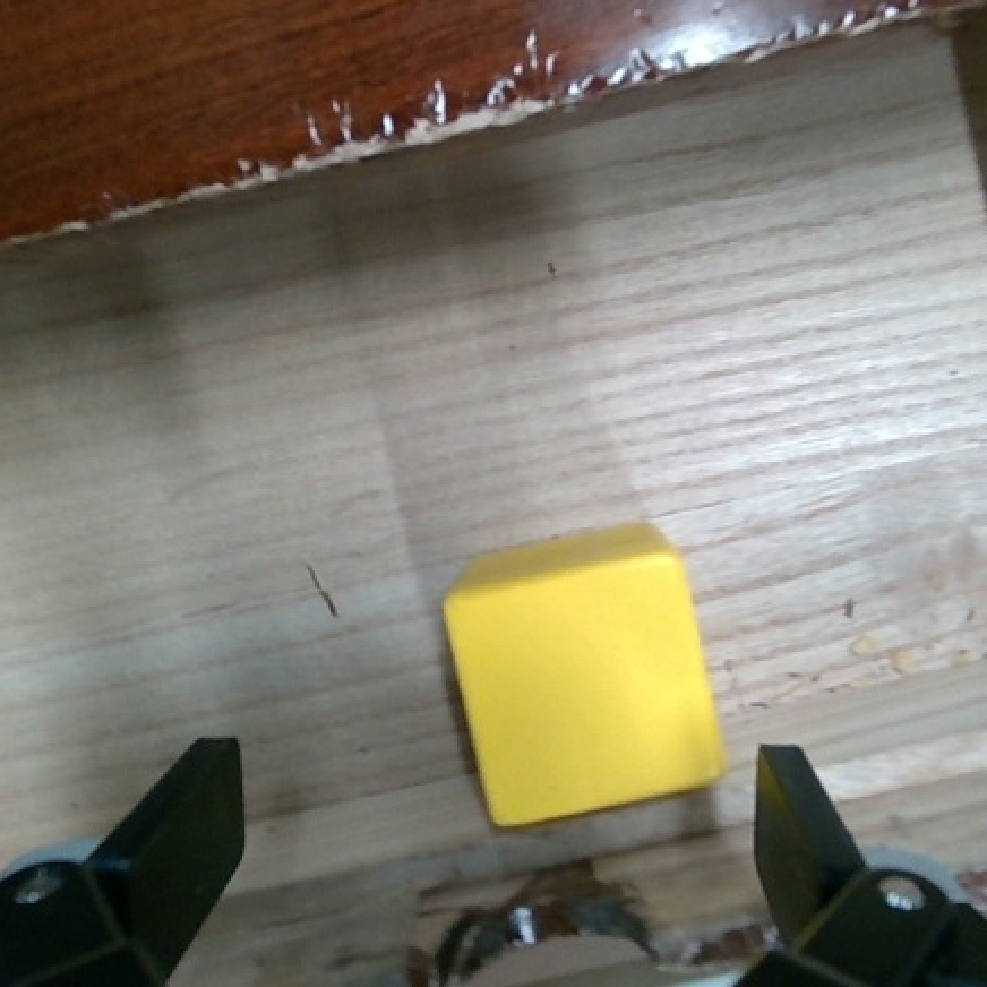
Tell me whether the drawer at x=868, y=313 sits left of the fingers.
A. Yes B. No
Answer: B
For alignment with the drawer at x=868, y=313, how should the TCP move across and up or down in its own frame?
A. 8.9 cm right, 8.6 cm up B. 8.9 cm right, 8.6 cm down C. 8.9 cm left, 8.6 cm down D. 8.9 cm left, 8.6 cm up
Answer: A
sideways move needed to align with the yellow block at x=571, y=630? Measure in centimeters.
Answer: 1.2 cm right.
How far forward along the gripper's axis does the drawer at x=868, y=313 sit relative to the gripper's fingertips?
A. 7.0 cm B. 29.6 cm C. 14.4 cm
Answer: A
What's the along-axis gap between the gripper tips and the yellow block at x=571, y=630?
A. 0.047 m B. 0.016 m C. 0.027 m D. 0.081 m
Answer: B
